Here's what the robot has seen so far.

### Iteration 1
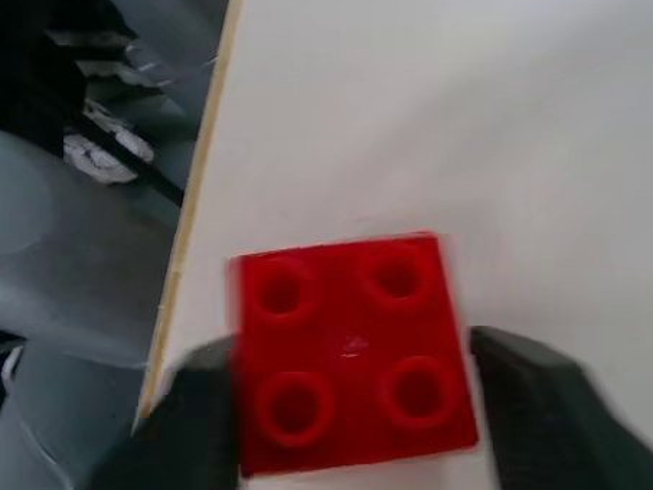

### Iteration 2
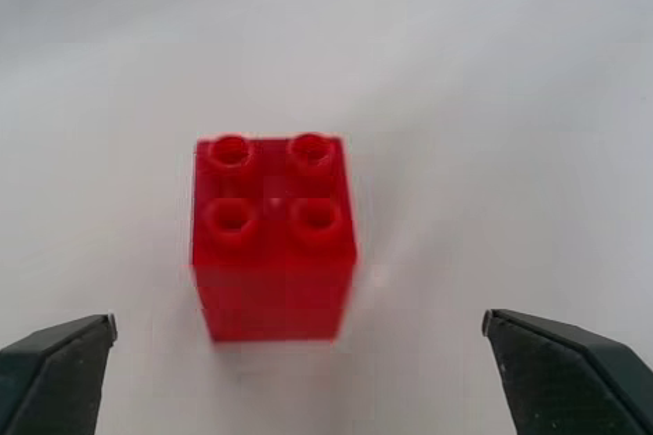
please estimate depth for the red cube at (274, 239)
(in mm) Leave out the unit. 112
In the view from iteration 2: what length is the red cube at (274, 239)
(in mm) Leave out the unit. 49
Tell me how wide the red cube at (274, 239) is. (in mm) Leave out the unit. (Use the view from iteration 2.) 33
